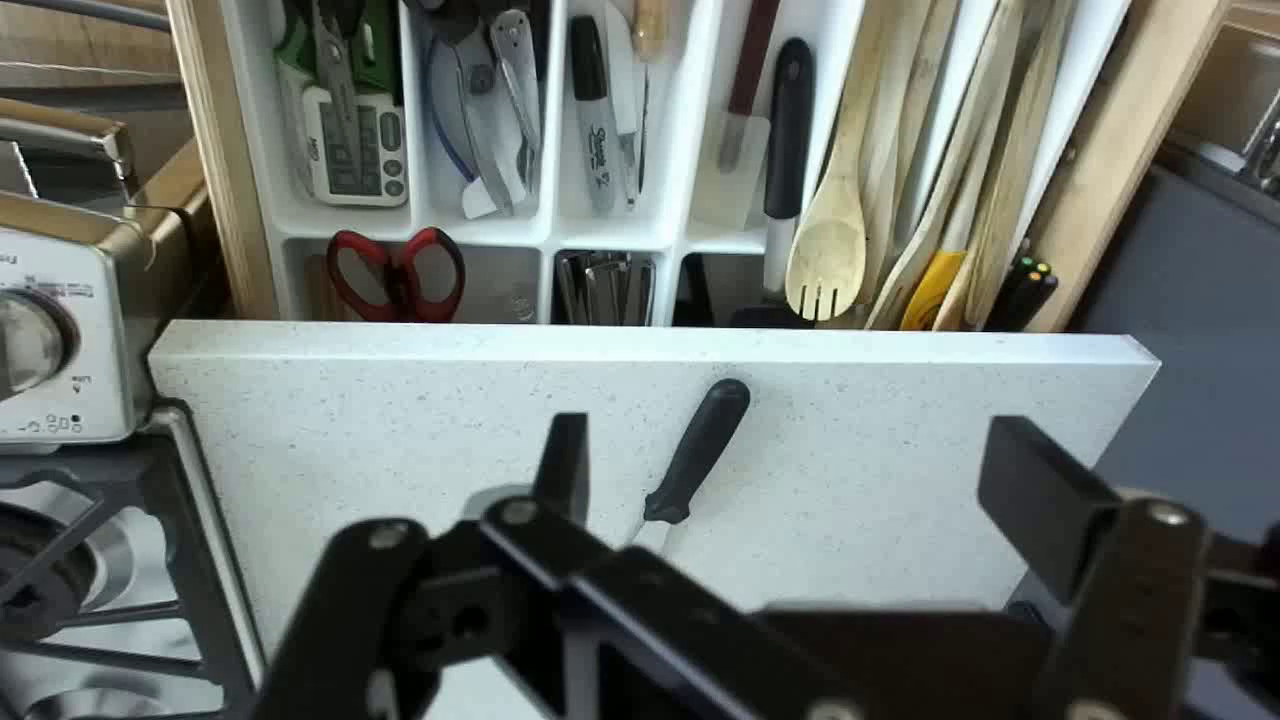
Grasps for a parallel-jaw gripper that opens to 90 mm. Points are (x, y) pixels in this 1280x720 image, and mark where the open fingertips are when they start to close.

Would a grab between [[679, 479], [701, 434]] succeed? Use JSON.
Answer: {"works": false, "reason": "too_narrow"}

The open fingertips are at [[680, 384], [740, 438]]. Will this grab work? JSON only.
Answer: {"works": true}

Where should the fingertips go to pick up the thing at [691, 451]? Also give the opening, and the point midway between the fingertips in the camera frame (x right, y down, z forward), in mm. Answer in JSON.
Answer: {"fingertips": [[659, 434], [711, 481]], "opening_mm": 64, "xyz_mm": [30, 67, 515]}

